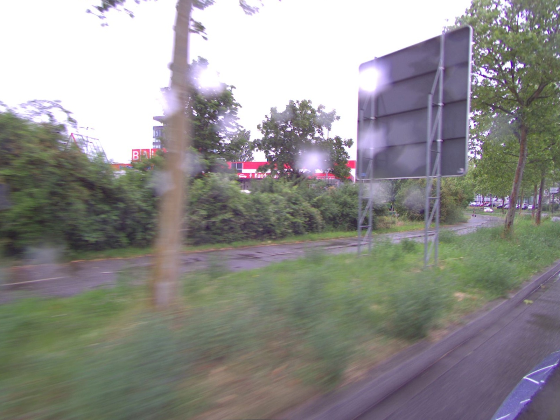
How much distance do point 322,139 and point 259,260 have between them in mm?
16029

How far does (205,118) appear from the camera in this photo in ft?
11.8

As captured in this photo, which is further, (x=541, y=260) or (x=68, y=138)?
(x=68, y=138)

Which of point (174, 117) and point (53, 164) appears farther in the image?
point (53, 164)

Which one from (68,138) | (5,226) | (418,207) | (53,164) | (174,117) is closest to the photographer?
(174,117)

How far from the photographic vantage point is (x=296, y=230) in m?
15.3

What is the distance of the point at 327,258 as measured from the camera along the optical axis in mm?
8202

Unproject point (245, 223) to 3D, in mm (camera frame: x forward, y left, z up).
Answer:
(13023, 1312, -498)

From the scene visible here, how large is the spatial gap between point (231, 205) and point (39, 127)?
6.29 meters

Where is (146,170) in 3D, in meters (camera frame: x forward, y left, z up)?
(11.98, 4.73, 1.35)

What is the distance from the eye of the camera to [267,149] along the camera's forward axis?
2364cm

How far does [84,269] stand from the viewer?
23.7 ft

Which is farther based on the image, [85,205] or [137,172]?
[137,172]

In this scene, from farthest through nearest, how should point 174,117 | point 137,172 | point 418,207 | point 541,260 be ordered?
point 418,207
point 137,172
point 541,260
point 174,117

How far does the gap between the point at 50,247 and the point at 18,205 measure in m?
1.34

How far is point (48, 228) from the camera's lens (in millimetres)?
8066

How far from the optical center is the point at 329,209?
58.0 ft

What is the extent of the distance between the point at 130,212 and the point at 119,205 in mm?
553

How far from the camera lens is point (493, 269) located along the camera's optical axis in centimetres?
628

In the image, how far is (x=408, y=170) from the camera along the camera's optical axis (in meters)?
8.71

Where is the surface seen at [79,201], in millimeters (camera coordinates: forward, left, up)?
(8627, 5154, 216)

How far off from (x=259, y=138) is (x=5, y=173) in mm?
18275

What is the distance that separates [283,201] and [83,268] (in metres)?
8.79
